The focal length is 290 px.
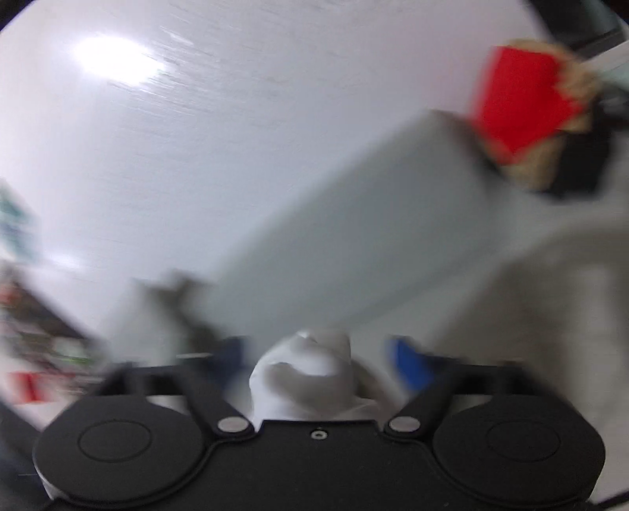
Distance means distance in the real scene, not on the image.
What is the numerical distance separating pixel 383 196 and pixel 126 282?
3.498 ft

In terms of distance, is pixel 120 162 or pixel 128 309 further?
pixel 128 309

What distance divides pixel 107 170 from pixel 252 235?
0.52 metres

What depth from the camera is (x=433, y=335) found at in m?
0.44

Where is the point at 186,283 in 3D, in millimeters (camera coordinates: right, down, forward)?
(-475, 34, 950)

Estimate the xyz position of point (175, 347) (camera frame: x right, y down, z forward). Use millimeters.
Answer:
(-415, 208, 742)

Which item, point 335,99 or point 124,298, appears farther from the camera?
point 124,298

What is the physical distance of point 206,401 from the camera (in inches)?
2.52

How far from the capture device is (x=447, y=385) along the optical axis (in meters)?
0.07

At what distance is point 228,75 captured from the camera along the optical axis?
0.50 m

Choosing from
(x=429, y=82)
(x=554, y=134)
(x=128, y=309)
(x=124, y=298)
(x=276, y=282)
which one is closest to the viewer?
(x=554, y=134)

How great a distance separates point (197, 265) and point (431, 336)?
2.444ft

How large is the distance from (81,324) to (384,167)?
75.74 inches

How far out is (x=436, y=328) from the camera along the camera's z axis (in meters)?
0.44

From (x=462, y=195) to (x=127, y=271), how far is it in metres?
1.14

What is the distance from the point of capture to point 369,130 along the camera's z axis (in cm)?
55.9

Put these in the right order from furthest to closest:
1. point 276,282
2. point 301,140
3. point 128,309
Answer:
point 128,309
point 276,282
point 301,140

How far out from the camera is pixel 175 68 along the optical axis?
48.3 centimetres

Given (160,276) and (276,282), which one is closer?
(276,282)

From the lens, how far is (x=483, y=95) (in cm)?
38.2

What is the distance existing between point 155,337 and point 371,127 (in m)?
0.88

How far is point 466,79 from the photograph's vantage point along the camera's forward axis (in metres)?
0.44

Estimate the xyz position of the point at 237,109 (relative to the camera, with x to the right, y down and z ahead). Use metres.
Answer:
(-0.188, -0.363, 0.555)
